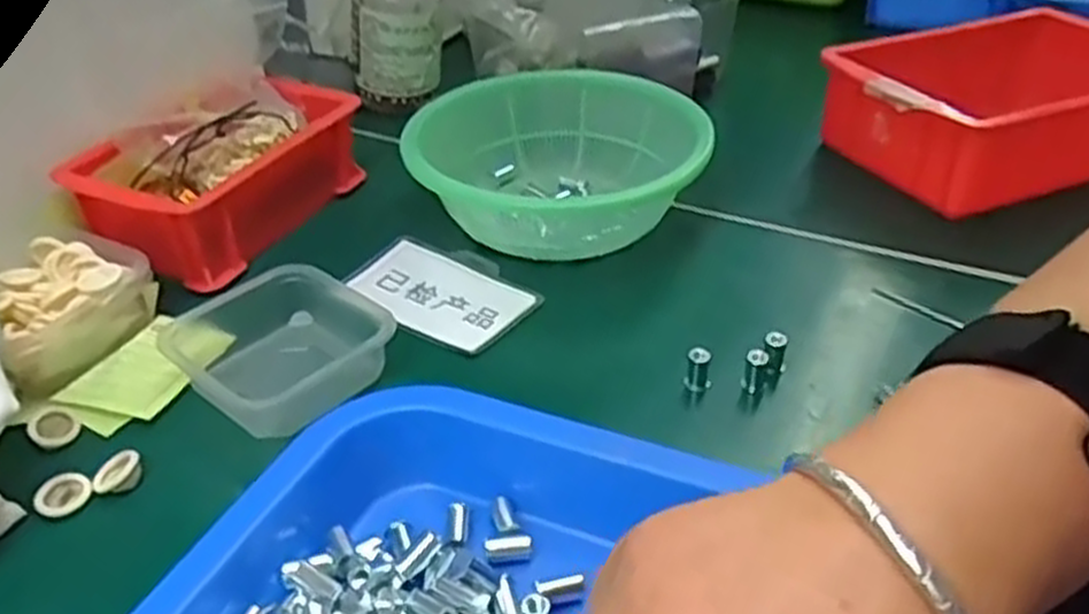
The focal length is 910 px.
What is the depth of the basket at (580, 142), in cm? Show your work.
Edges: (398, 148), (714, 148)
True size: about 17.8 cm
Apparent size = 714 - 398 = 316 px
Distance = focal length * true size / apparent size = 910 * 17.8 / 316 = 51.3 cm
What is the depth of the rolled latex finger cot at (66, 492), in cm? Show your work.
Edges: (34, 509), (90, 480)
True size: about 2.5 cm
Apparent size = sqrt((90 - 34)^2 + (509 - 480)^2) = 63 px
Distance = focal length * true size / apparent size = 910 * 2.5 / 63 = 36.1 cm
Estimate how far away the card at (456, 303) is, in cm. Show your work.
Edges: (346, 281), (542, 301)
True size: about 10.0 cm
Apparent size = sqrt((542 - 346)^2 + (301 - 281)^2) = 197 px
Distance = focal length * true size / apparent size = 910 * 10.0 / 197 = 46.2 cm
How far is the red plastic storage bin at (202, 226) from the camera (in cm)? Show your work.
Edges: (79, 211), (359, 103)
True size: about 16.6 cm
Apparent size = sqrt((359 - 79)^2 + (211 - 103)^2) = 300 px
Distance = focal length * true size / apparent size = 910 * 16.6 / 300 = 50.4 cm
